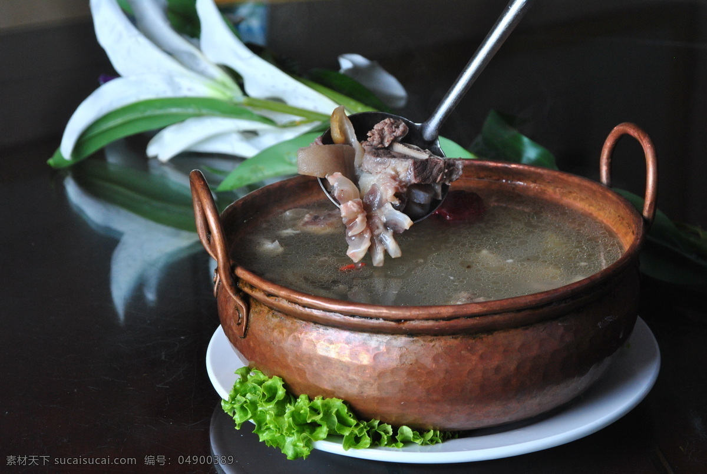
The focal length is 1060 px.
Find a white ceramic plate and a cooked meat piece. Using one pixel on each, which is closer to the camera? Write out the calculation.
White ceramic plate: pixel (510, 438), depth ≈ 57.3 cm
Cooked meat piece: pixel (410, 166), depth ≈ 63.0 cm
Depths: 57.3 < 63.0
Answer: white ceramic plate
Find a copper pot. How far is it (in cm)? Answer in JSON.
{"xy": [438, 339], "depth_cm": 54.1}
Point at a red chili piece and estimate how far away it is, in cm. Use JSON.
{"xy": [461, 207], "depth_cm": 69.7}
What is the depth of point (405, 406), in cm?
55.4
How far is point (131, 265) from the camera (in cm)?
86.2
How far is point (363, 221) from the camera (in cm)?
62.1
